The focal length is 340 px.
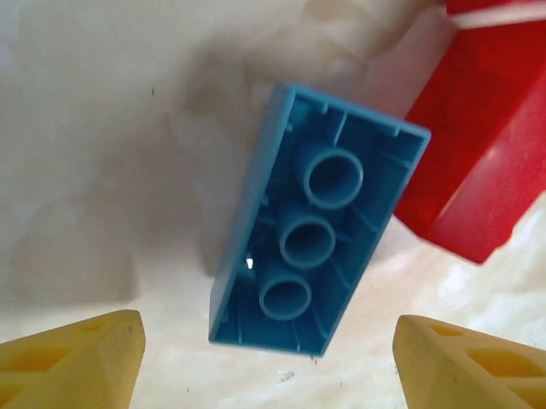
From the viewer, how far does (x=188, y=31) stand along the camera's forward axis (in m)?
0.08

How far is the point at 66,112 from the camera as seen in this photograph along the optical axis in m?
0.08

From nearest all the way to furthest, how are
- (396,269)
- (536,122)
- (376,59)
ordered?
(536,122)
(376,59)
(396,269)

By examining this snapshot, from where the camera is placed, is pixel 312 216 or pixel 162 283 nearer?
pixel 312 216

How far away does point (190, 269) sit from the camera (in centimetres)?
10.2

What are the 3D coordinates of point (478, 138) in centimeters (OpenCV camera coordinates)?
(4.2, -1.4, 6.6)

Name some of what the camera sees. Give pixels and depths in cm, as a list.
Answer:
- table (102,170): 8.6 cm

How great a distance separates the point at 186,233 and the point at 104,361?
1.48 inches

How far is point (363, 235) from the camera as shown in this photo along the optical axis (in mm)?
80

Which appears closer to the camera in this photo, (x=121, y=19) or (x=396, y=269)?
(x=121, y=19)

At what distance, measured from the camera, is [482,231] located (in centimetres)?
7.1

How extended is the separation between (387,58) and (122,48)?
6.4cm

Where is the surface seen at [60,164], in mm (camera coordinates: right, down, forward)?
(-53, -11, 84)

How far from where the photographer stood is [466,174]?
0.215 ft

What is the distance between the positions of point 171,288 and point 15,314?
47mm

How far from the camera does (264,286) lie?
0.266 feet

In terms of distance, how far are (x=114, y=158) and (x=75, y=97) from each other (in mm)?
17

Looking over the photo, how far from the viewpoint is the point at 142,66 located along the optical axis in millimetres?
78
